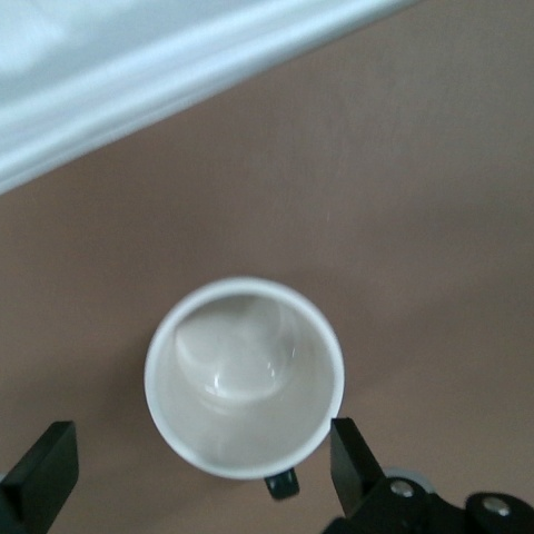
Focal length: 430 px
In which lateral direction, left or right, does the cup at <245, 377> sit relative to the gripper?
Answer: Right!
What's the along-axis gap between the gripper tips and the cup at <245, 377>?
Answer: Roughly 11.6 cm ahead of the tips.
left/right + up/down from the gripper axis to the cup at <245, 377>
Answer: You'd move 1.9 cm to the right and 2.5 cm down.
